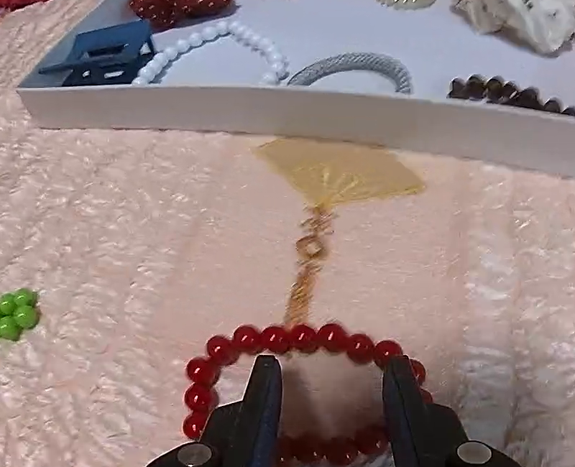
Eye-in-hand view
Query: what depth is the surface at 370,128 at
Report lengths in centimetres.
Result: Approximately 17.8 cm.
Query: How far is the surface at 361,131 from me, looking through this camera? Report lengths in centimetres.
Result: It's roughly 18.1 cm from the lens.
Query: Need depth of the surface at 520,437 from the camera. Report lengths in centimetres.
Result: Maybe 10.9 cm.
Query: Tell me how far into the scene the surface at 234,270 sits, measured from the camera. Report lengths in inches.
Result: Maybe 6.3 in.
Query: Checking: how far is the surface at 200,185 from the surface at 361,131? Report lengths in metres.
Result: It's about 0.072 m.
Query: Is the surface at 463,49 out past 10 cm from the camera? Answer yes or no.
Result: Yes
